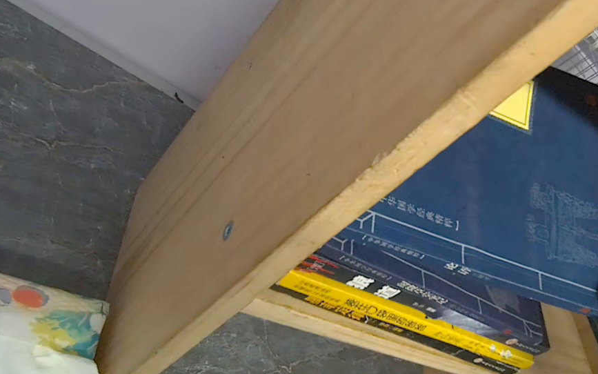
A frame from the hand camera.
Is the separation between the spot at pixel x=65, y=49 and the camera under 70 centimeters? (yes/no)
Yes

Find the distance between the spot at pixel x=65, y=16 and the camera.
~55.5 centimeters

Estimate the real-world distance between the spot at pixel x=65, y=16 and the spot at pixel x=42, y=7.
~2.1 centimeters

please estimate depth for the spot at pixel x=395, y=158
~15.6 centimeters

What's the z-distance of the spot at pixel x=107, y=161 from the camera?
~48.2 centimeters

Could you work out the distance between the spot at pixel x=395, y=158 and the spot at pixel x=124, y=36?
~48.9 centimeters

Depth check: which is nearer the camera, the spot at pixel x=42, y=7 or the spot at pixel x=409, y=106?
The spot at pixel x=409, y=106

